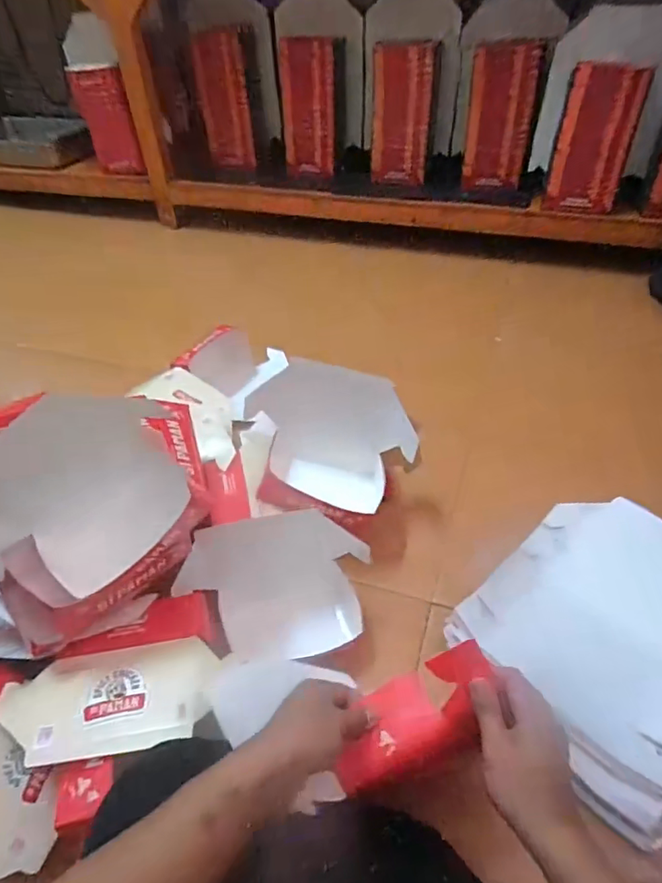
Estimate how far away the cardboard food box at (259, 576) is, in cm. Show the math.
Edge pixels: (171, 594), (356, 594)
Physical size: about 26.9 cm
Size in pixels = 356 - 171 = 185 px
Focal length: about 530 px
Distance from the camera = focal length * physical size / size in pixels = 530 * 26.9 / 185 = 77.1 cm
